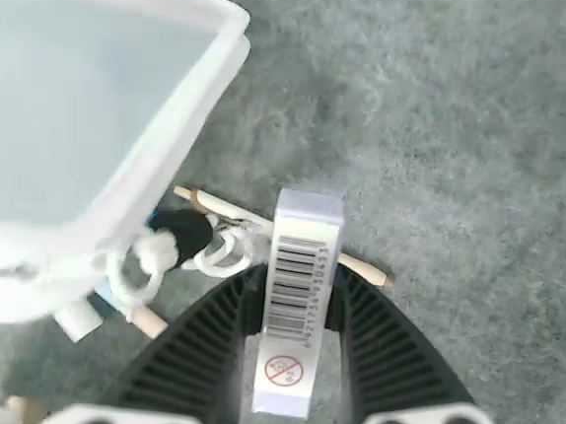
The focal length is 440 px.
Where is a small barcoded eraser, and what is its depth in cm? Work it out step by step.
Pixel: (307, 230)
Endpoints: (264, 299), (327, 307)
Apparent span = √((327 − 264)² + (307 − 299)²) = 64 px
True span ≈ 1.7 cm
Depth = focal length × true span / apparent span = 440 × 1.7 / 64 = 11.7 cm
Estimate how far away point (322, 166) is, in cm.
27.4
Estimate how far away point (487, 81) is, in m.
0.26
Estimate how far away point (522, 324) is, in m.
0.27
